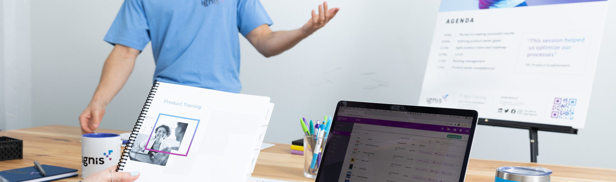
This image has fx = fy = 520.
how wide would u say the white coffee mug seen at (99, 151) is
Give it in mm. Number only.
94
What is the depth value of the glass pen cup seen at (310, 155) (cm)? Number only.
117.3
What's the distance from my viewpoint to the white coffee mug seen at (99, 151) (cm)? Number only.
107.0
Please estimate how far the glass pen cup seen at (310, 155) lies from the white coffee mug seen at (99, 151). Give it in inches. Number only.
17.8
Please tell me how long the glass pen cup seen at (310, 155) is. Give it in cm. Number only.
9.4
